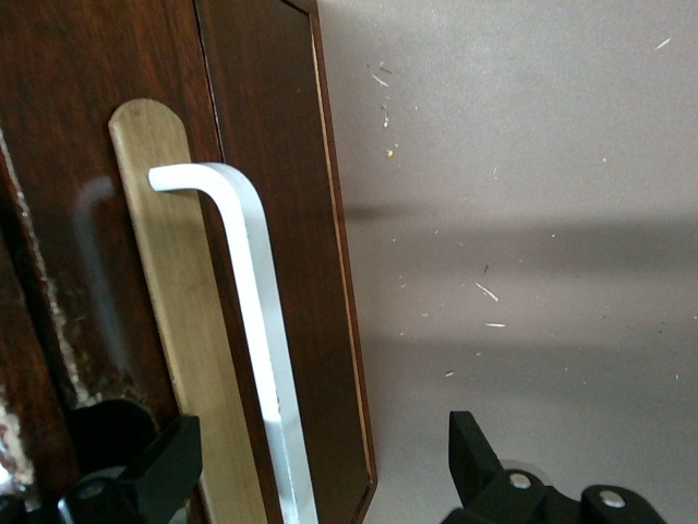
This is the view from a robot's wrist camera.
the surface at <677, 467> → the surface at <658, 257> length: 0.13m
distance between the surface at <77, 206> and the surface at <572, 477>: 0.31m
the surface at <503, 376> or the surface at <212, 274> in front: The surface at <212, 274>
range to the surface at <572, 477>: 0.28m
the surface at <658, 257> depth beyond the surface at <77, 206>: 0.11m
